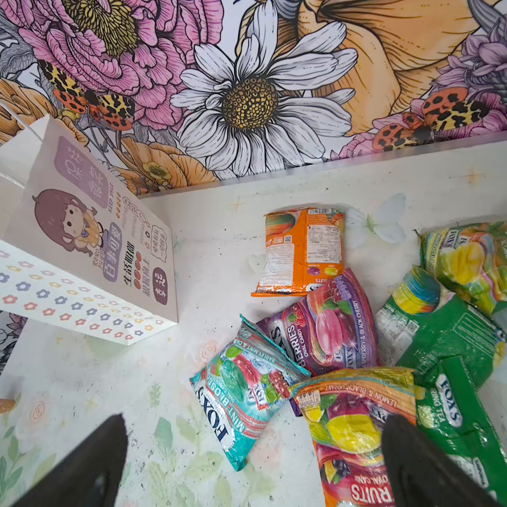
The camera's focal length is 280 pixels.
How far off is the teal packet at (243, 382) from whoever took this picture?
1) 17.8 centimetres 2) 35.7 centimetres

2)

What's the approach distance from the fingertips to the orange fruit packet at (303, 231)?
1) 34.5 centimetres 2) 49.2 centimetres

1)

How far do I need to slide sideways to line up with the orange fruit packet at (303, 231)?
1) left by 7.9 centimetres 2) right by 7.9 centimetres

2)

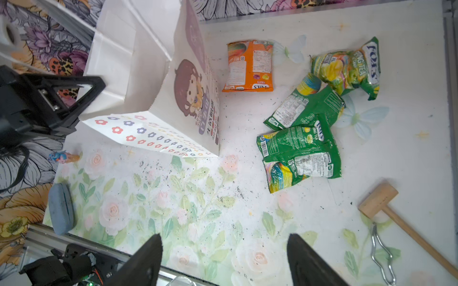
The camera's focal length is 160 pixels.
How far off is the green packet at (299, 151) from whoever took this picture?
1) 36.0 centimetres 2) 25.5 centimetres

1)

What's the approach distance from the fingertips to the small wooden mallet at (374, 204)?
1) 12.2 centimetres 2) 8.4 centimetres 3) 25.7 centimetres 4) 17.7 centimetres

4)

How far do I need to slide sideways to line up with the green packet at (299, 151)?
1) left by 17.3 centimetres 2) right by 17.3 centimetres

2)

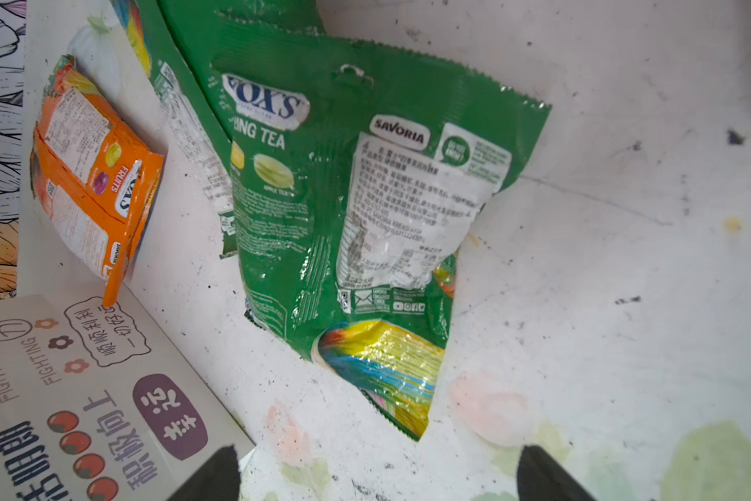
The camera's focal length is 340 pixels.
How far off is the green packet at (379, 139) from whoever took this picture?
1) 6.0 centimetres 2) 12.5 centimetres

2)

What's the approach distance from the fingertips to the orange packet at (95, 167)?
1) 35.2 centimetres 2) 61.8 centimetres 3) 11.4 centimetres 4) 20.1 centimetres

4)

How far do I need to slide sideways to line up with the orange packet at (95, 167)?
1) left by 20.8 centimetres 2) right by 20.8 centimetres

1)

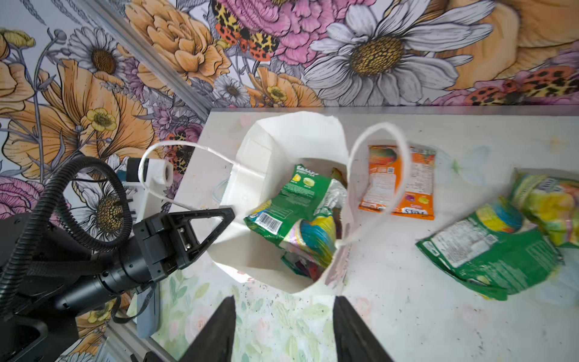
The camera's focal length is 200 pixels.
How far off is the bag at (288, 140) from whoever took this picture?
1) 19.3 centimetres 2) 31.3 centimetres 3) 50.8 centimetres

2)

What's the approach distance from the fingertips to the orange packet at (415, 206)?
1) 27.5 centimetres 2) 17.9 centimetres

1)

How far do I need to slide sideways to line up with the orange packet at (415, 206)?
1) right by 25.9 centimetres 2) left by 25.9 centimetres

1)

